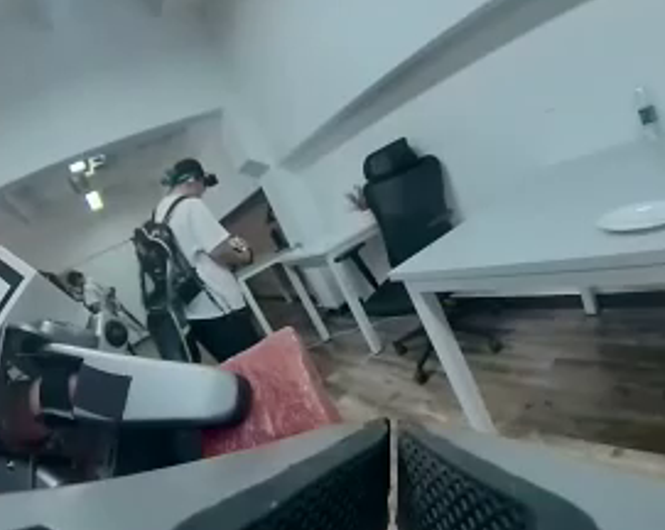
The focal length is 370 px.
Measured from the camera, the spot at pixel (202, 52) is 290 centimeters away.
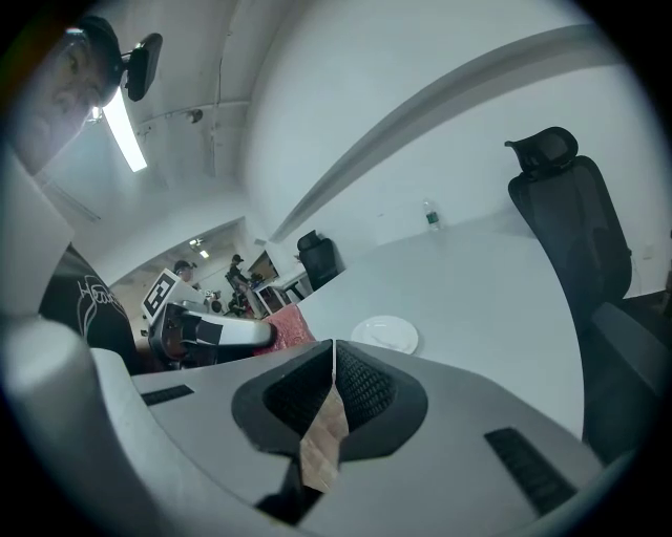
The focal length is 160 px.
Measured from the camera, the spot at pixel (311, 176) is 127 centimeters away.
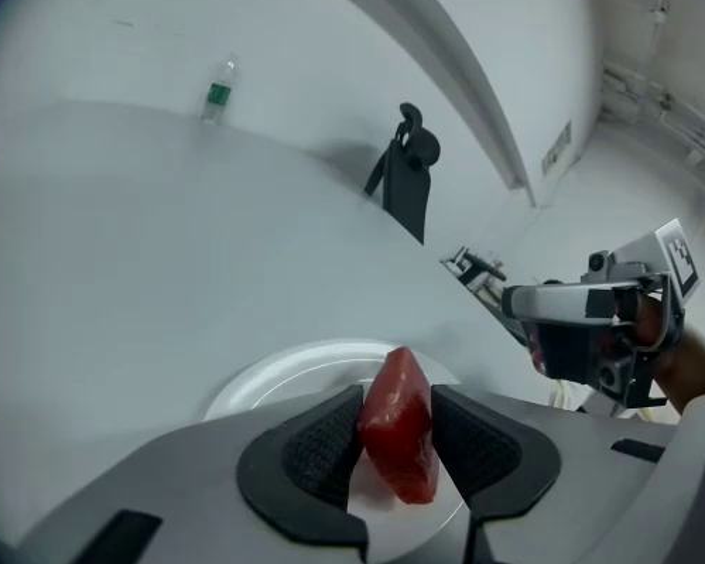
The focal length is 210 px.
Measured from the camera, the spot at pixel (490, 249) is 211 centimeters away.
